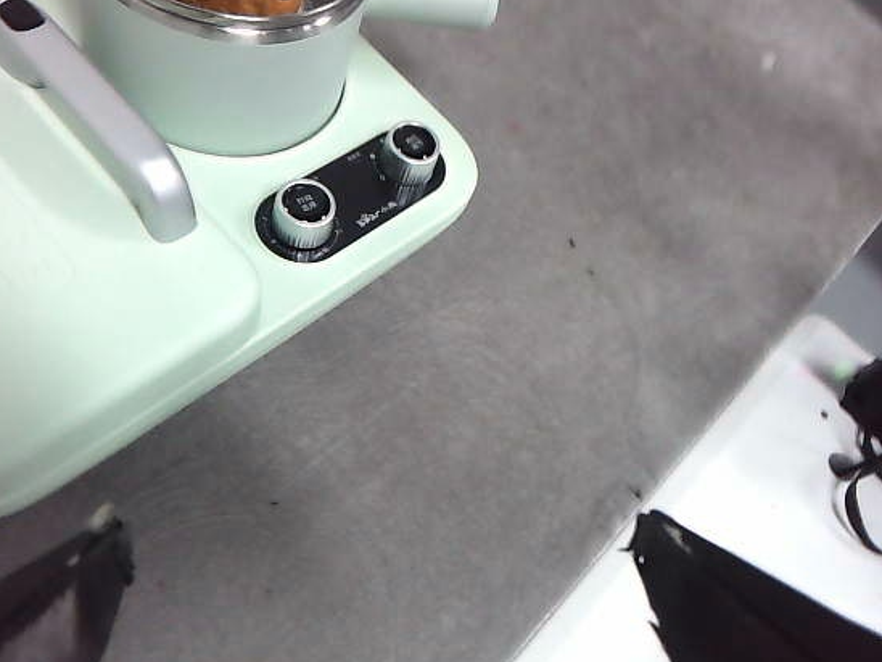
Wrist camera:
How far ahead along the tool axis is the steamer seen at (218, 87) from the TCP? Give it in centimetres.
28.8
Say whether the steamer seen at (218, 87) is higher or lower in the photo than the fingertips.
higher
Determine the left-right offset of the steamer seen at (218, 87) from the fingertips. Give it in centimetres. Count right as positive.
-8.4
